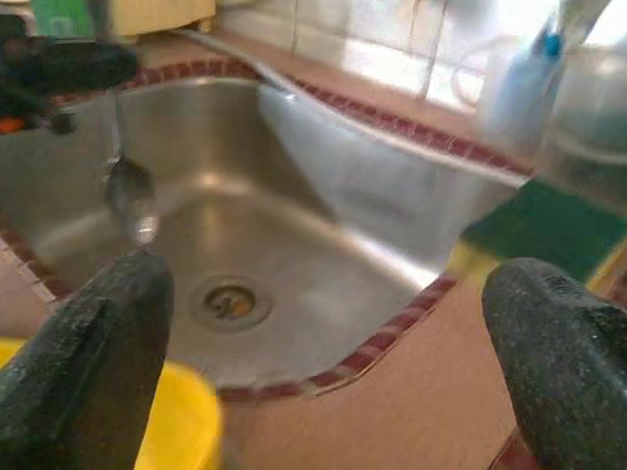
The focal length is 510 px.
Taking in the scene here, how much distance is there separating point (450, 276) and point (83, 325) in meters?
0.253

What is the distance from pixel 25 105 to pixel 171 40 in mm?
421

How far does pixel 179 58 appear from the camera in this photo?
0.589m

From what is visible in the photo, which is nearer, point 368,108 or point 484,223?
point 484,223

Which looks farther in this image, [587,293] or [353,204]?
[353,204]

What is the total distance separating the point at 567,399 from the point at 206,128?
567mm

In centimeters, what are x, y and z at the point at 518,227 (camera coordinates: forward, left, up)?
(29.6, -11.9, 0.4)

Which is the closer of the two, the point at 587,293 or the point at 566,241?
the point at 587,293

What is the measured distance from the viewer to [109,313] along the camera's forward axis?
0.072m

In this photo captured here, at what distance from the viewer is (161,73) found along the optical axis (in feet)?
1.822

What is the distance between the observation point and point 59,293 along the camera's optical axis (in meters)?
0.261

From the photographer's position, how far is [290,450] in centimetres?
19.6

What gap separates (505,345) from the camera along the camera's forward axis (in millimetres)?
91

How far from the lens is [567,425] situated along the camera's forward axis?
0.072 metres

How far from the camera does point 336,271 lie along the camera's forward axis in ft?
1.773

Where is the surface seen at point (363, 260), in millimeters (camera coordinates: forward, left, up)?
(544, -53, -27)

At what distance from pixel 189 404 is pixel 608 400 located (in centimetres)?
10.9
